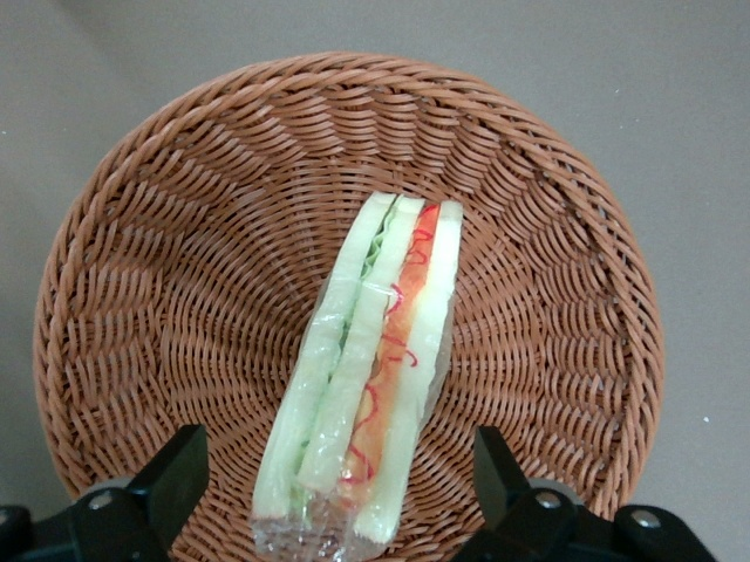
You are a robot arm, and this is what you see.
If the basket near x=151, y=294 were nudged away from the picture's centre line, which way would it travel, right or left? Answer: Left.
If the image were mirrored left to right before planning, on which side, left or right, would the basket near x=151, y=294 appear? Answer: Right.
